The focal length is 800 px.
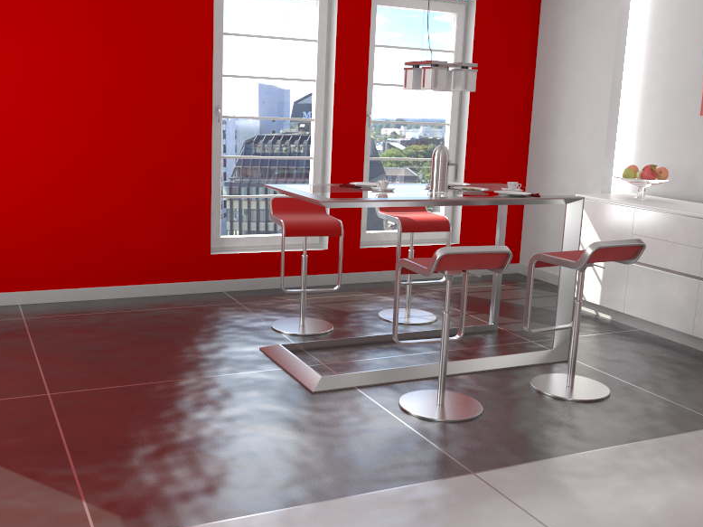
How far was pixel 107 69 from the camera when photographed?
5584mm

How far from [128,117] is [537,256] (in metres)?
3.12

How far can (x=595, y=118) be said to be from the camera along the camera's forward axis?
6583 mm

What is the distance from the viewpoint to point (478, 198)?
4385 mm

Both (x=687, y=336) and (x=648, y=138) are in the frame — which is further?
(x=648, y=138)

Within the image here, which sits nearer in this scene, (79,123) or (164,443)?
(164,443)

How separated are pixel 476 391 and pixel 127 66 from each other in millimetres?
3354

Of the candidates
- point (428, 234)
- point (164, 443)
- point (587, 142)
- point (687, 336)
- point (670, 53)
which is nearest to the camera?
point (164, 443)

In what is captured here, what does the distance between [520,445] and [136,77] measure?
3.75 meters

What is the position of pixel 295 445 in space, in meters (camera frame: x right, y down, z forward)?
(-0.25, 0.79, 3.50)

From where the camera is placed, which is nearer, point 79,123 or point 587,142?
point 79,123

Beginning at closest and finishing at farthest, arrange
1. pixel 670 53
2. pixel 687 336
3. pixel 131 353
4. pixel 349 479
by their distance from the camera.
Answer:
pixel 349 479, pixel 131 353, pixel 687 336, pixel 670 53

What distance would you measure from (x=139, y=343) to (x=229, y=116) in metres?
2.11

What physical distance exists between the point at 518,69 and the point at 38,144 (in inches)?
161

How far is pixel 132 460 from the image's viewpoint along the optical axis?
327 centimetres

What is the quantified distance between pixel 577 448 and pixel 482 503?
0.75m

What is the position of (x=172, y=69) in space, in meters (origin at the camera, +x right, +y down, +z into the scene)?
(-1.30, -1.41, 5.78)

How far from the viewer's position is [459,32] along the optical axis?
6.92m

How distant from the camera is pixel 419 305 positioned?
6134mm

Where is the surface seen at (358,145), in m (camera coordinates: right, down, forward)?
(0.05, -0.97, 6.57)

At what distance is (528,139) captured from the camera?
7.33 metres

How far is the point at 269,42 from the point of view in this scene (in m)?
6.20

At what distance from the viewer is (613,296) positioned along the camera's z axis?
231 inches
